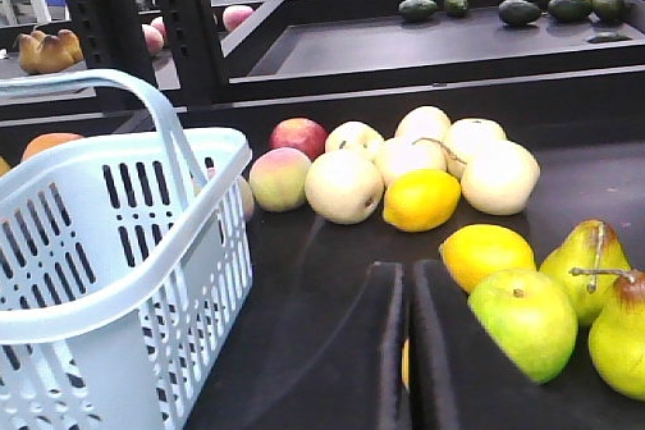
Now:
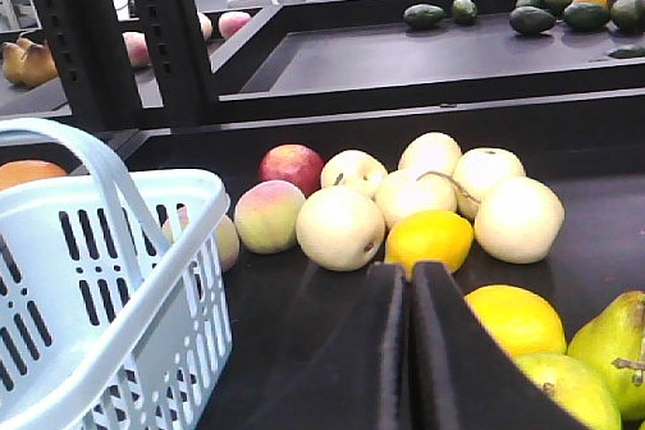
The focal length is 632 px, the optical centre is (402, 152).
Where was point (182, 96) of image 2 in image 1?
[197, 78]
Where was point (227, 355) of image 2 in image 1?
[248, 289]
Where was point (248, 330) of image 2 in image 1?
[265, 272]
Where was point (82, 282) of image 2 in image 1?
[121, 228]
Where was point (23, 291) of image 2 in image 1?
[72, 233]
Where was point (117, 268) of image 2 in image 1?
[152, 215]
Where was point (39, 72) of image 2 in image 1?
[54, 62]
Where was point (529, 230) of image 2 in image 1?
[508, 185]
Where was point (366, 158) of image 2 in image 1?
[366, 128]
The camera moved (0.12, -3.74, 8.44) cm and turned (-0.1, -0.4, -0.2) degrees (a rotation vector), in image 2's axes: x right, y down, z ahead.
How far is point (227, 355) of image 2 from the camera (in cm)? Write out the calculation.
Same point in image 1: (248, 289)
Lens distortion: small
Corrected for the turn = (248, 289) rotated by (0.1, 0.4, 0.2) degrees = (252, 287)
Shift in y = 287 - 355 = -68 px
Pixels from centre = 287 - 152 = 135 px
Depth = (focal length * move down - pixels from centre * move ahead) / shift = (632 * (-3.74) - 135 * 8.44) / (-68) = (-2363.68 - 1139.4) / (-68) = -3503.08 / (-68) = 51.5 cm
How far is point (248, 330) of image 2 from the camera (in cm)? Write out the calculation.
Same point in image 1: (265, 272)
Lens distortion: small
Corrected for the turn = (265, 272) rotated by (0.1, 0.4, 0.2) degrees = (269, 270)
Shift in y = 270 - 330 = -60 px
Pixels from centre = 270 - 152 = 118 px
Depth = (focal length * move down - pixels from centre * move ahead) / shift = (632 * (-3.74) - 118 * 8.44) / (-60) = (-2363.68 - 995.92) / (-60) = -3359.6 / (-60) = 56.0 cm
